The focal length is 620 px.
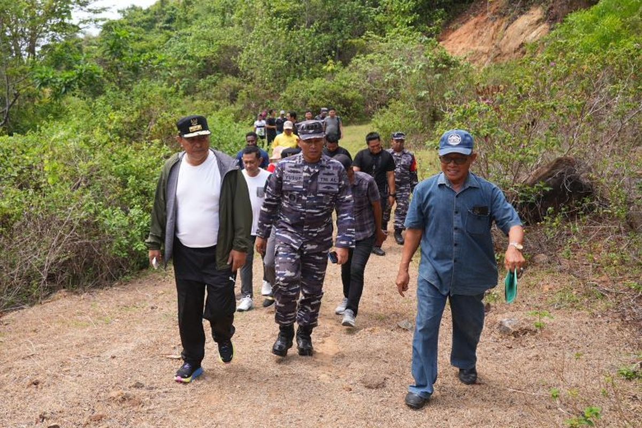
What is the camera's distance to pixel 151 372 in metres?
4.88

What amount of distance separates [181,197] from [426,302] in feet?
6.33

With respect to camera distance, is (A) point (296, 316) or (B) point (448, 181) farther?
(A) point (296, 316)

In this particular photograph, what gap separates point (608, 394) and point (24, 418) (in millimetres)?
3905

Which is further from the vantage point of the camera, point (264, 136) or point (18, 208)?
point (264, 136)

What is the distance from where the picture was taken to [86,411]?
13.8ft

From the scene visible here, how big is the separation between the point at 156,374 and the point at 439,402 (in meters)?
2.19

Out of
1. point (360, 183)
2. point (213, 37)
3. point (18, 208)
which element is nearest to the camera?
point (360, 183)

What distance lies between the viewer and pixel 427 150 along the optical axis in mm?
14938

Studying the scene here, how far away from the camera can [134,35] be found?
2078 centimetres

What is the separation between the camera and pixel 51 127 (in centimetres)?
1140

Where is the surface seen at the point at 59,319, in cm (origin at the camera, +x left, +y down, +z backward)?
(280, 112, -659)

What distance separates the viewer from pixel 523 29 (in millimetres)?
20953

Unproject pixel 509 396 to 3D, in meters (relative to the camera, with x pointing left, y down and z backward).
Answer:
(-1.34, 1.30, -4.38)

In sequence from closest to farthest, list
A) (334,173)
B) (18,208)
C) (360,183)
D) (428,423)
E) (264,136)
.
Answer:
(428,423), (334,173), (360,183), (18,208), (264,136)

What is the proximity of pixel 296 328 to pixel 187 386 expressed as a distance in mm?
1724

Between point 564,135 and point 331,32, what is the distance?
24.4 m

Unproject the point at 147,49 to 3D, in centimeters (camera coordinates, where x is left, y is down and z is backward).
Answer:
(671, -636, -2383)

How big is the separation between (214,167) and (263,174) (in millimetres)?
2416

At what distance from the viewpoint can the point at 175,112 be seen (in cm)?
1541

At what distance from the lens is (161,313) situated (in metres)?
6.90

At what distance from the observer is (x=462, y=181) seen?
4.17 meters
